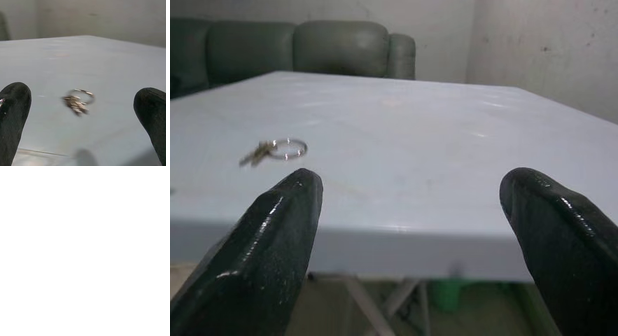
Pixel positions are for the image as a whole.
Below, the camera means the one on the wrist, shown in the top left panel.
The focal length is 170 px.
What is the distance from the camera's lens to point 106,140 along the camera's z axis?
0.614ft

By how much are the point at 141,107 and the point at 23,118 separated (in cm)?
6.5

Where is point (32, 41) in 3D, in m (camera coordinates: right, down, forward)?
(-0.233, -0.190, 0.762)

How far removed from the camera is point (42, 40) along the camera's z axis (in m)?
0.797

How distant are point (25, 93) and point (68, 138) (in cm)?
11.1

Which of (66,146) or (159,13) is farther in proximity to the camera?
(159,13)

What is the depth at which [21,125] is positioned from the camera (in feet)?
0.280

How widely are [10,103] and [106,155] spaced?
0.127m

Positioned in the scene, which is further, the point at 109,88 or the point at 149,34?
the point at 149,34

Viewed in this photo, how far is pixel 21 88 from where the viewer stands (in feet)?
0.301

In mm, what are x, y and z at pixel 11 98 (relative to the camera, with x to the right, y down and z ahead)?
(-32, 7, 75)

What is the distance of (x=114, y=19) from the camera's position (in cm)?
98.1

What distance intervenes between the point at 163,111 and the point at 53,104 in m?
0.190

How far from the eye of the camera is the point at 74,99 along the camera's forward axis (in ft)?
0.869

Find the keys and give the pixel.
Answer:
(77, 101)

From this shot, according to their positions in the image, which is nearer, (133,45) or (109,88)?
(109,88)

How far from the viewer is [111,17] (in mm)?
997

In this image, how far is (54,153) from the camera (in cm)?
16.7
